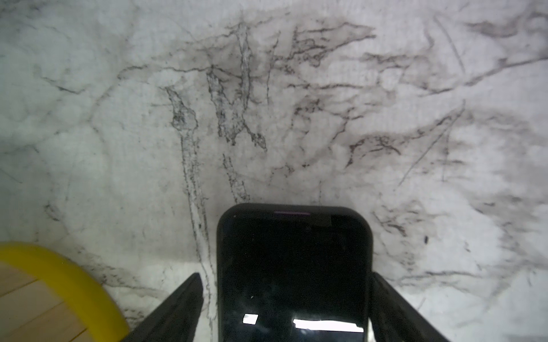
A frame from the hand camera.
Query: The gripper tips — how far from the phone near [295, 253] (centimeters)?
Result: That's about 1.8 centimeters.
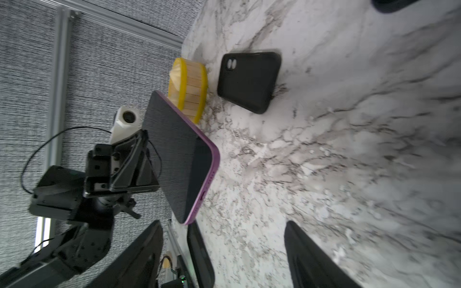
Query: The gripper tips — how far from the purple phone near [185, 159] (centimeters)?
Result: That's about 6.7 centimeters.
